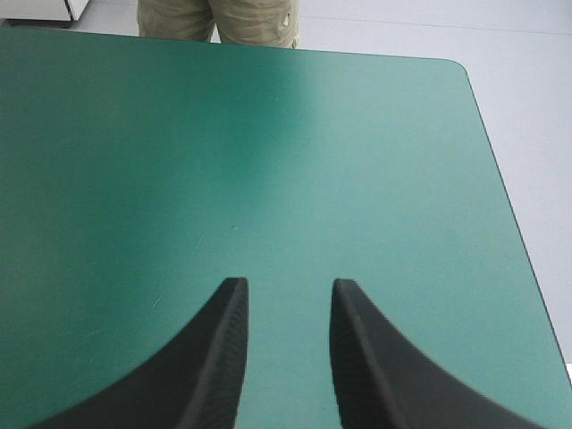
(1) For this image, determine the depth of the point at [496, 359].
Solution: 417 millimeters.
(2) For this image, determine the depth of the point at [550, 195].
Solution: 1543 millimeters.
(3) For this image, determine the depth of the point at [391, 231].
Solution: 509 millimeters.
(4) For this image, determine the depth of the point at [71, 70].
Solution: 694 millimeters.
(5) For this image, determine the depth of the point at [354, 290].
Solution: 109 millimeters.
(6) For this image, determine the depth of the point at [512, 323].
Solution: 442 millimeters.
